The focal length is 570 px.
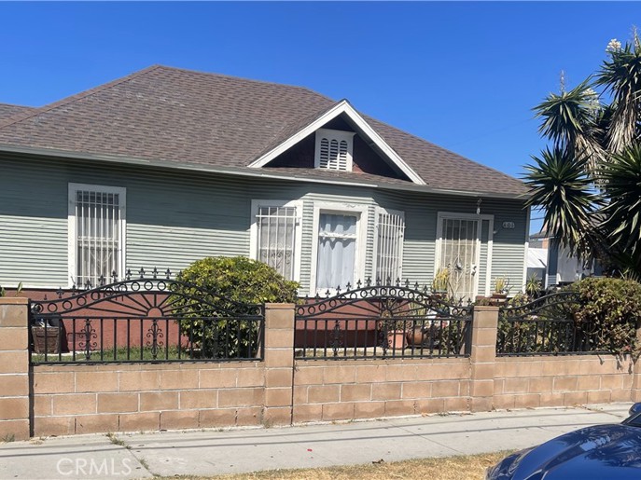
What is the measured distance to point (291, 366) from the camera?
622 centimetres

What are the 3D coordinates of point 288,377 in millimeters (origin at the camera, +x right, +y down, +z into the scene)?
(-355, 1498, 6221)

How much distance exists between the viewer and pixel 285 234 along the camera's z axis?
35.8 feet

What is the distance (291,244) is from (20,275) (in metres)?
4.84

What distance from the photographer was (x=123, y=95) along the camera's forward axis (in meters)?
11.5

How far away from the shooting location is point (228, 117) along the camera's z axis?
12225 millimetres

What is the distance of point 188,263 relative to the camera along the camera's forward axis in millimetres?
10480

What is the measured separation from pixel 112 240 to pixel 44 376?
4.82 m

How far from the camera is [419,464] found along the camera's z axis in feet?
17.6

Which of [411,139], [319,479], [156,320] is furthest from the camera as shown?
[411,139]

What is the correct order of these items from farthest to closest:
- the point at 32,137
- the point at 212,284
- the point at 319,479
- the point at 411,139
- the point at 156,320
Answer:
the point at 411,139 → the point at 32,137 → the point at 212,284 → the point at 156,320 → the point at 319,479

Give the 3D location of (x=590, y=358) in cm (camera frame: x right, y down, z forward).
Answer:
(368, 163, 821)

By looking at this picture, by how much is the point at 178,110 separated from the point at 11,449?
8.26 meters

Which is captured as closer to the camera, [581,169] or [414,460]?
[414,460]

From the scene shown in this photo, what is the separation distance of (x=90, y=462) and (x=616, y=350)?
23.1 ft

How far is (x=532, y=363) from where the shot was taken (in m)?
7.76

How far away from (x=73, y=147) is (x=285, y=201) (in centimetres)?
392

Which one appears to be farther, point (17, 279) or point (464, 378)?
point (17, 279)

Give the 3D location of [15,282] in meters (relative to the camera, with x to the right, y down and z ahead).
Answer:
(-5.13, 0.72, 9.16)

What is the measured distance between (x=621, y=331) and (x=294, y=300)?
4.56m

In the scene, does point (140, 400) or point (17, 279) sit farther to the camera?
point (17, 279)

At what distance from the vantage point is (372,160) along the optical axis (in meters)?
11.9

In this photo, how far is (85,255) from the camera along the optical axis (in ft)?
31.6
